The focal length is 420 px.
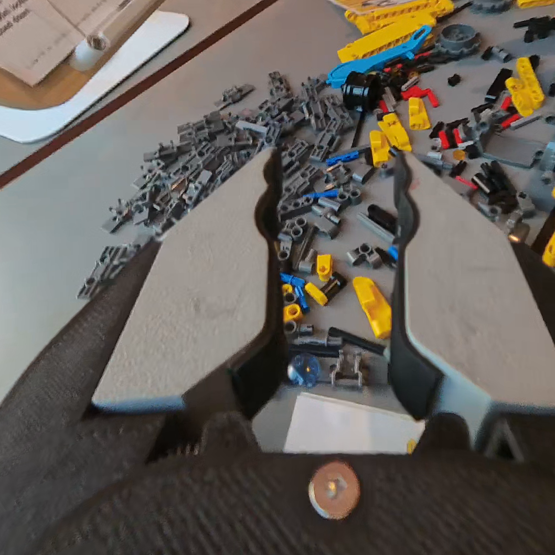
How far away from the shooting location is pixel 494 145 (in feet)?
0.849

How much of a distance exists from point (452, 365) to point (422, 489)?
0.069 feet

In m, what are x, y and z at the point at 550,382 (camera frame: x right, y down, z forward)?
(0.043, 0.016, 0.064)

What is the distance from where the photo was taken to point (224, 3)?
471 millimetres

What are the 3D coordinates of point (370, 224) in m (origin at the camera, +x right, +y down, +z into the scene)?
(0.059, -0.034, 0.255)

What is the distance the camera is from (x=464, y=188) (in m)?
0.245

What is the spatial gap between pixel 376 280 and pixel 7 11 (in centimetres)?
31.1

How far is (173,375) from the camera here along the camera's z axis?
0.074 meters

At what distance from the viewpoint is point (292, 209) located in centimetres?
27.4

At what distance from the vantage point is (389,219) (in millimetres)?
250

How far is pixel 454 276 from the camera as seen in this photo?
8.2 centimetres

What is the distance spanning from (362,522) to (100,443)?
3.7 cm

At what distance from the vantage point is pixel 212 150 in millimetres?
317

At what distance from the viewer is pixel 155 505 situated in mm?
57

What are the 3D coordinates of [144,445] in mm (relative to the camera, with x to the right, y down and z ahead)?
(-17, 21, 66)

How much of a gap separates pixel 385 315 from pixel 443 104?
0.182 metres
